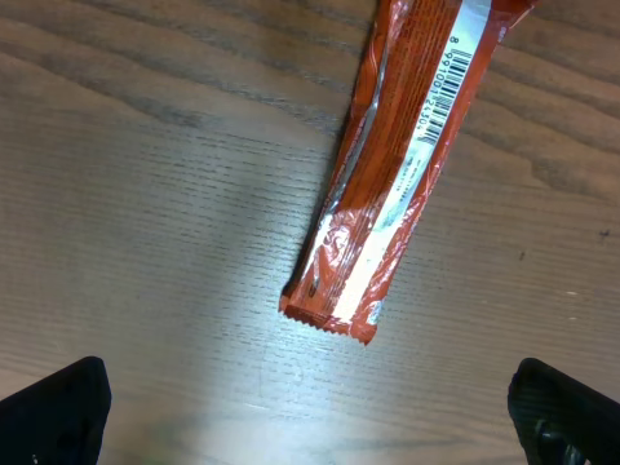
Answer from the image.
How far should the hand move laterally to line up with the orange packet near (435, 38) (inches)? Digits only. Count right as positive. +1.6
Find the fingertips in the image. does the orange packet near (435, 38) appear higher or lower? higher
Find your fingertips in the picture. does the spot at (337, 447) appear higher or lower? lower
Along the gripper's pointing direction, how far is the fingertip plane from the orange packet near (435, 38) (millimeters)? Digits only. 76
